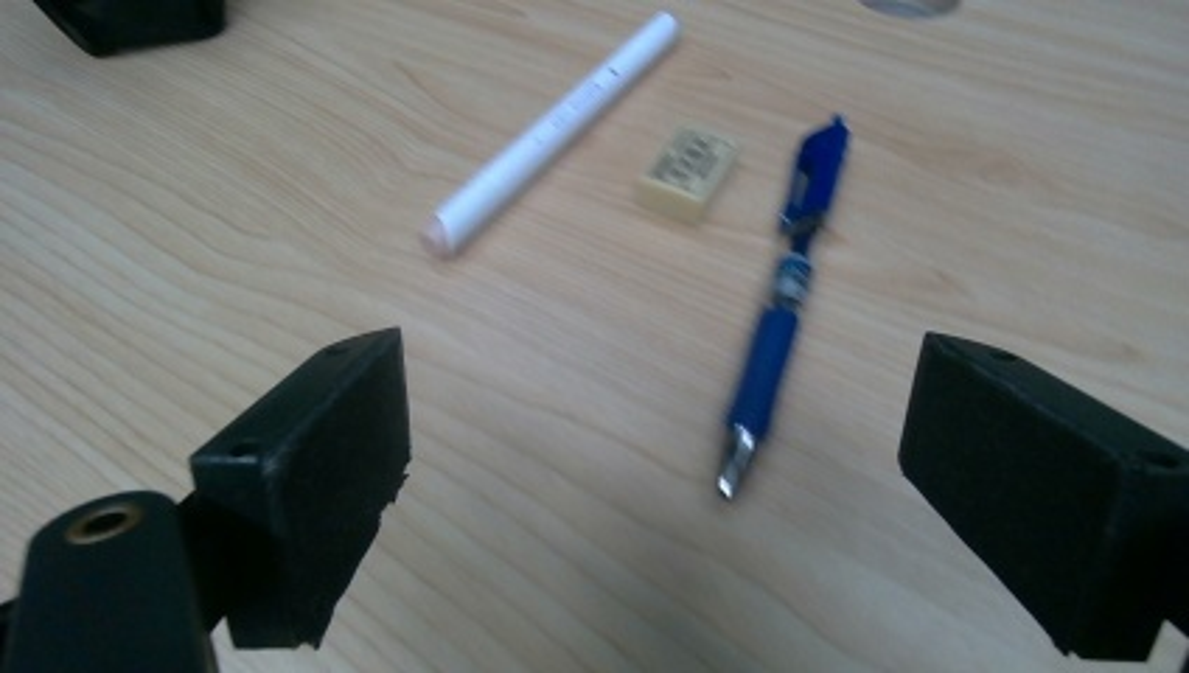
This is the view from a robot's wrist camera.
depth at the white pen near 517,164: 20.1 cm.
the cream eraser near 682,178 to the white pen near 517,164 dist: 5.4 cm.
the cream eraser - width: 2.2 cm.
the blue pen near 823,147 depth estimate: 20.4 cm.
